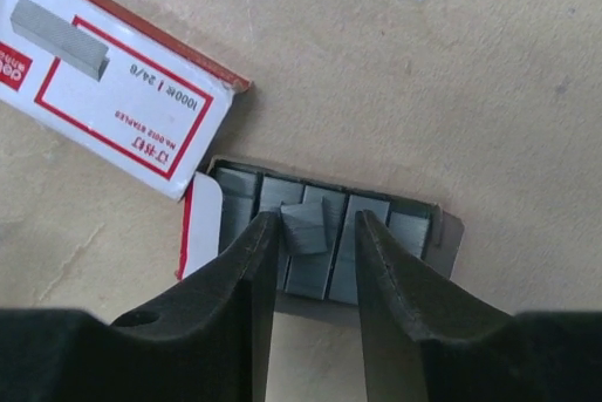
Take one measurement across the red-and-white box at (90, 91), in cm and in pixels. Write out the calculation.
Real size ≈ 3.8 cm
Opposite edges: (64, 135), (136, 15)
Size in the image = √((136 − 64)² + (135 − 15)²) = 140 px
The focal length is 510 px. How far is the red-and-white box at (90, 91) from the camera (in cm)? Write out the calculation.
Depth = focal length × real size ÷ size in the image = 510 × 3.8 ÷ 140 = 13.8 cm
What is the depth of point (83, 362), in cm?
3.5
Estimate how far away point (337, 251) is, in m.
0.15
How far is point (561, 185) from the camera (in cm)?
15.6
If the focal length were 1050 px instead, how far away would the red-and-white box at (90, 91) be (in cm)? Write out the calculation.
Depth = focal length × real size ÷ size in the image = 1050 × 3.8 ÷ 140 = 28.5 cm
